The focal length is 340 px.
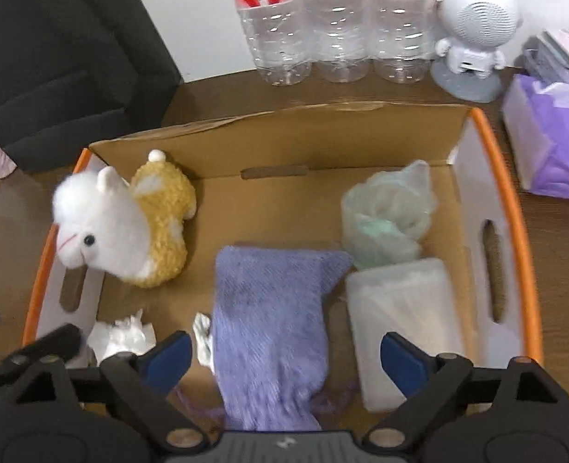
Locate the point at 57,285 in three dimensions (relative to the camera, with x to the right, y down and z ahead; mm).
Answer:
(-179, 40, 226)

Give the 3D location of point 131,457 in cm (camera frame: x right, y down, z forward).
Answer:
(-2.6, 3.8, 4.5)

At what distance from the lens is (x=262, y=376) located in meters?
0.181

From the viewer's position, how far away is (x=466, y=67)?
28.5 centimetres

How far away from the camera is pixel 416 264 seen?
0.190 m

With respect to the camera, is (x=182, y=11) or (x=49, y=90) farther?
(x=182, y=11)

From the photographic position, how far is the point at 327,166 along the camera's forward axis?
11.05 inches

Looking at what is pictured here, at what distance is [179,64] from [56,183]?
0.714ft

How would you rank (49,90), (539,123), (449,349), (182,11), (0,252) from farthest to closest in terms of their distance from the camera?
(0,252)
(182,11)
(49,90)
(539,123)
(449,349)

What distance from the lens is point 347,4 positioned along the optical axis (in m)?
0.253

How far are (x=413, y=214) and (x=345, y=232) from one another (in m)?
0.047

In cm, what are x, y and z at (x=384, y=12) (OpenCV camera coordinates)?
(8.8, -19.8, 25.4)

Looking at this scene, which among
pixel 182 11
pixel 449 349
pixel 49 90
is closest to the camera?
pixel 449 349

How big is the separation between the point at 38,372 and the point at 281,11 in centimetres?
31.7

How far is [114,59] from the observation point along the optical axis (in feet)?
0.898

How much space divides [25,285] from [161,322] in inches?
8.17

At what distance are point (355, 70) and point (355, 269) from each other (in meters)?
0.222

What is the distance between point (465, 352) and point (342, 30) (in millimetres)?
291

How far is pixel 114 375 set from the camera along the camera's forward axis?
7.4cm

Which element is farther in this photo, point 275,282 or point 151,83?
point 151,83

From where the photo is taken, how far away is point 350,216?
0.214 meters

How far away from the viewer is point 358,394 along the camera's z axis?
196 millimetres

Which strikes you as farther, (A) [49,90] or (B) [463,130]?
(A) [49,90]
